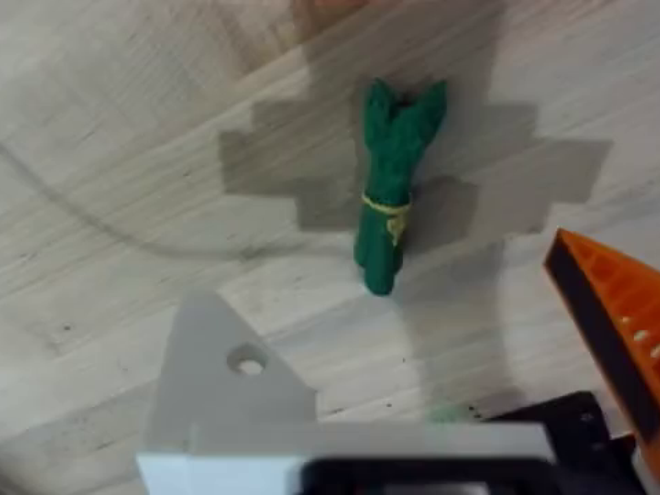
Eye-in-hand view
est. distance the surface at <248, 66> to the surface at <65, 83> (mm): 77
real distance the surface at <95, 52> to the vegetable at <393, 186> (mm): 133
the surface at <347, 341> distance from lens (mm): 282
